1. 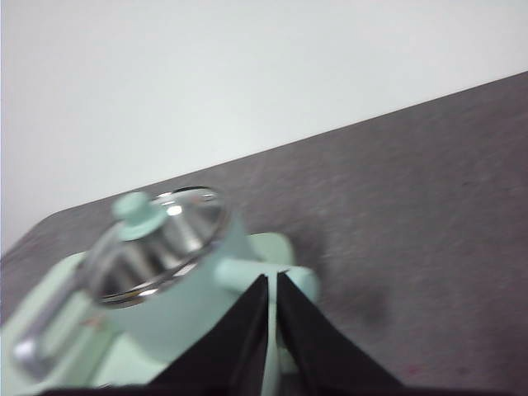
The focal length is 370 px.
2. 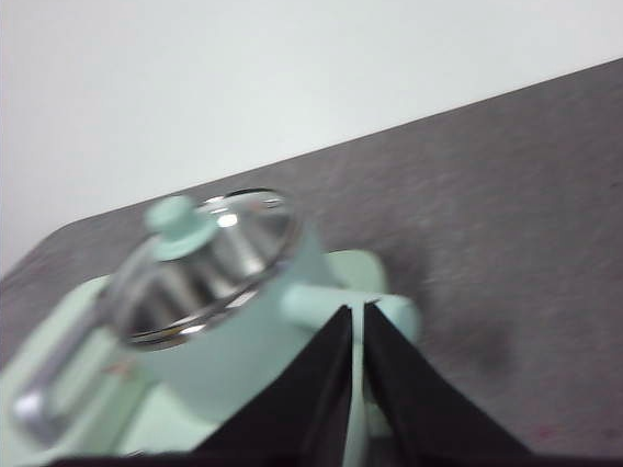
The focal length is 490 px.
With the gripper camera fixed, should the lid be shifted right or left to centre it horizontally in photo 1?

Right.

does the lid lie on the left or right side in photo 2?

Left.

